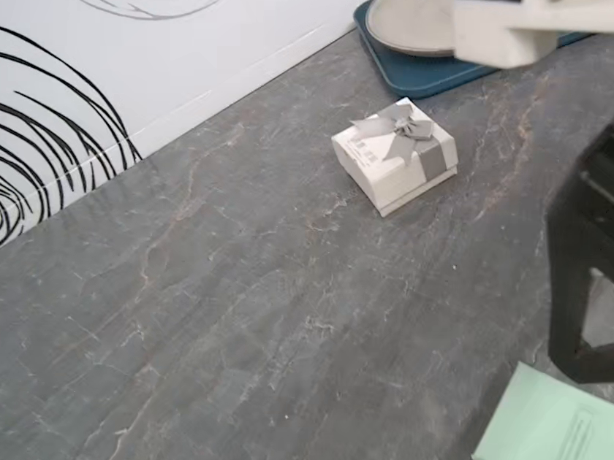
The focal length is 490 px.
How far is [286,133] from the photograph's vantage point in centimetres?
50.6

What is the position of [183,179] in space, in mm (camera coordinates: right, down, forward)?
(-107, -45, 513)

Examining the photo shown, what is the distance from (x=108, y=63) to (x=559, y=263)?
526 mm

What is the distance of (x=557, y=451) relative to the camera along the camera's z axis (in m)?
0.196

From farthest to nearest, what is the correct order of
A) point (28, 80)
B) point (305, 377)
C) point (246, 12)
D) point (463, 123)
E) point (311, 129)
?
1. point (246, 12)
2. point (28, 80)
3. point (311, 129)
4. point (463, 123)
5. point (305, 377)

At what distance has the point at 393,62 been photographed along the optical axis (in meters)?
0.509

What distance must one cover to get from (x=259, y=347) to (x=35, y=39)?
0.356 m

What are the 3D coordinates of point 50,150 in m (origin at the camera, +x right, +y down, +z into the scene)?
(-0.236, -0.072, 0.568)

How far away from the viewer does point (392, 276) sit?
34.3 cm

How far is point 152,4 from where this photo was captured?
55.0 centimetres

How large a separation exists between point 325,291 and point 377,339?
0.191 feet

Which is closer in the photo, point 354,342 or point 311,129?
point 354,342

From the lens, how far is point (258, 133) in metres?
0.523

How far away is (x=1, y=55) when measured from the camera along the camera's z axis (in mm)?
520

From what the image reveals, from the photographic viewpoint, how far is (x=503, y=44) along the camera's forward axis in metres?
0.154

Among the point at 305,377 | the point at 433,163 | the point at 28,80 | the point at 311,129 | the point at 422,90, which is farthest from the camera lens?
the point at 28,80

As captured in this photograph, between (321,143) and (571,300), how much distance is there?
36.1cm

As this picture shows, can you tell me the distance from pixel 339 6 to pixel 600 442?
1.863 feet

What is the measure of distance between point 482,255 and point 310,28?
1.324ft

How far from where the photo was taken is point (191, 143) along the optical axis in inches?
21.75

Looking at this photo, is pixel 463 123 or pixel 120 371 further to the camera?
pixel 463 123

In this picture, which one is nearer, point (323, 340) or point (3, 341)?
point (323, 340)

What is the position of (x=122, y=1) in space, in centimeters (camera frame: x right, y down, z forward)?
(-16.5, -20.5, 53.8)
